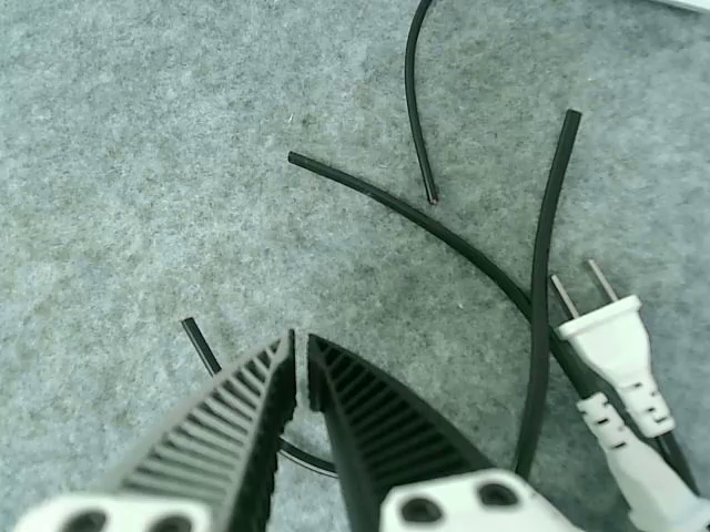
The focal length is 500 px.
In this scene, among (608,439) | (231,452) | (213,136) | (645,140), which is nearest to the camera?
(231,452)

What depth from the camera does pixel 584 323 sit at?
0.455ft

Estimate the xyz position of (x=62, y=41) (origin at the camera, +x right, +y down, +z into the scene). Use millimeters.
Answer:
(-109, -85, 196)

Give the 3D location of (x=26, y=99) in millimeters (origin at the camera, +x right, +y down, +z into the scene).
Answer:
(-121, -62, 194)

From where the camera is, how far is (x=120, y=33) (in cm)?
19.3

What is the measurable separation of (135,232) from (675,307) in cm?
17.3

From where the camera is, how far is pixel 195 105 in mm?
183

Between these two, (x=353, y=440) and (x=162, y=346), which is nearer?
(x=353, y=440)

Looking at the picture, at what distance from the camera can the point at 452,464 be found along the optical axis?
0.271ft

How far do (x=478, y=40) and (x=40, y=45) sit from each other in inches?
6.52

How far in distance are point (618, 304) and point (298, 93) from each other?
12.1cm

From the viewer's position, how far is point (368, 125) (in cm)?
17.0

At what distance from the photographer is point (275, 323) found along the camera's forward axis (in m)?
0.164

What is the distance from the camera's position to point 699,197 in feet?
0.492

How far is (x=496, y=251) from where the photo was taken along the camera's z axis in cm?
15.7

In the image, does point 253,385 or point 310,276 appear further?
point 310,276

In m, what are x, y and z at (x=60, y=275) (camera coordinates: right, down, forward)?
(-0.100, 0.005, 0.179)

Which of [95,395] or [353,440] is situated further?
[95,395]

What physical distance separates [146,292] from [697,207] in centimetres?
17.5

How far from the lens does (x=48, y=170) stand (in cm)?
18.7

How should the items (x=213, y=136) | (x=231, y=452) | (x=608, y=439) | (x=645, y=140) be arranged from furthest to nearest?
1. (x=213, y=136)
2. (x=645, y=140)
3. (x=608, y=439)
4. (x=231, y=452)

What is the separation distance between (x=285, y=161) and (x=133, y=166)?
5.7 cm

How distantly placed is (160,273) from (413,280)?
0.283ft
